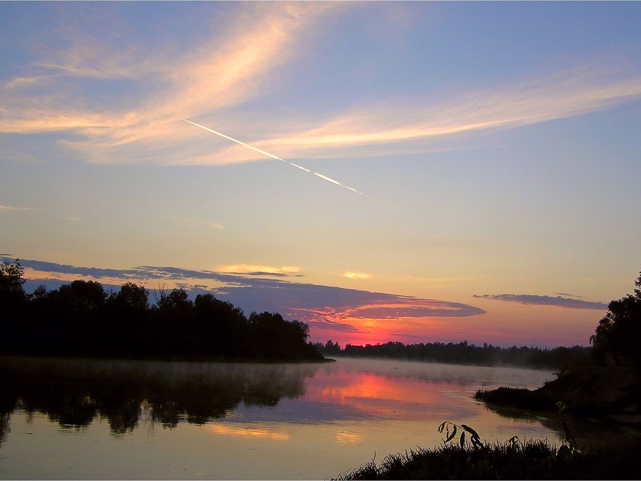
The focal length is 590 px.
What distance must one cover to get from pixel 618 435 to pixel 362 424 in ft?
34.7

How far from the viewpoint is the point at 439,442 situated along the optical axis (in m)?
20.4

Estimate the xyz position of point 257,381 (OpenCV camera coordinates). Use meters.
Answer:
(-5.73, 12.72, 53.16)

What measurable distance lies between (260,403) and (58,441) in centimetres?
1453

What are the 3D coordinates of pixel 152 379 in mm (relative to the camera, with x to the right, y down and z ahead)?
(-13264, 10938, 46367)

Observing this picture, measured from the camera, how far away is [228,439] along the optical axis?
19.9 meters

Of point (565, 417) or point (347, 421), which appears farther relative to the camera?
point (565, 417)

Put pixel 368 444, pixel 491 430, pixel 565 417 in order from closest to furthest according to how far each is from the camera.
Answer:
1. pixel 368 444
2. pixel 491 430
3. pixel 565 417

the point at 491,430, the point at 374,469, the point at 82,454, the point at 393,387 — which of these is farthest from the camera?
the point at 393,387

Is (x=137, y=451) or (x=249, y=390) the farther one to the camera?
(x=249, y=390)

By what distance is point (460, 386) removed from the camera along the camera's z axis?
6293 cm

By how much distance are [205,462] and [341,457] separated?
160 inches

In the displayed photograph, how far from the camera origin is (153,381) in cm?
4377

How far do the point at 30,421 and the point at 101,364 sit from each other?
49.6 metres

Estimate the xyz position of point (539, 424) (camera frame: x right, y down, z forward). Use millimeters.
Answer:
(10655, 8983, 28536)

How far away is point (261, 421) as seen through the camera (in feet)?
79.8

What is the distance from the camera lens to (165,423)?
74.4 ft

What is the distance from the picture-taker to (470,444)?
18670mm

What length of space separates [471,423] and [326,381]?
112 ft

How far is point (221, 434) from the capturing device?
2076cm

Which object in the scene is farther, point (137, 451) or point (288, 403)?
point (288, 403)

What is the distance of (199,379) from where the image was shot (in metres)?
48.7

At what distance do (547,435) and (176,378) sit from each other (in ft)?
113
